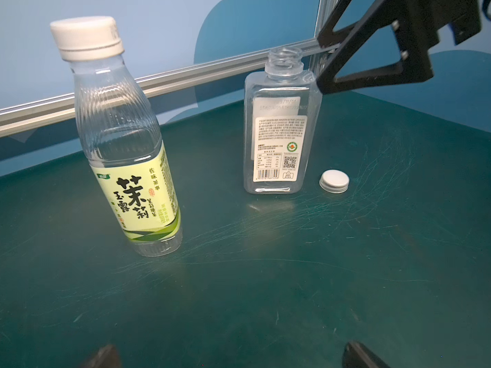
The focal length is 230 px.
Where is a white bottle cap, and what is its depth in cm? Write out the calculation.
Position in the image: (335, 180)
Opposite edges: (321, 178), (348, 184)
Apparent span = √((348 - 321)² + (184 - 178)²) = 28 px
Physical span ≈ 3.7 cm
Depth = focal length × physical span / apparent span = 230 × 3.7 / 28 = 30.4 cm
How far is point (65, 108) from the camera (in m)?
0.398
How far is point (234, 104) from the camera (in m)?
0.533
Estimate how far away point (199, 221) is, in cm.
29.4
